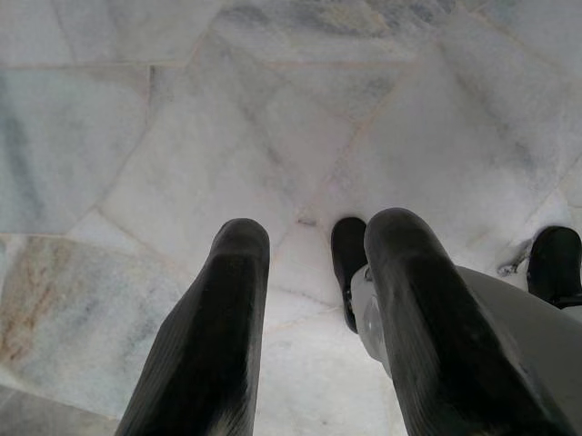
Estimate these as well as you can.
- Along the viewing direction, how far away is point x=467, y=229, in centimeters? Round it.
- approx. 62 centimeters
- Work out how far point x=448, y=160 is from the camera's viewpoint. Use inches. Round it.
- approx. 24 inches
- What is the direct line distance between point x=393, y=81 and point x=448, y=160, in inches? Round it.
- approx. 6 inches
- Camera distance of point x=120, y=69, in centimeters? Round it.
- approx. 66 centimeters
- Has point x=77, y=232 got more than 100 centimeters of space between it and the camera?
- nope
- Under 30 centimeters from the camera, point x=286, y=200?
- nope
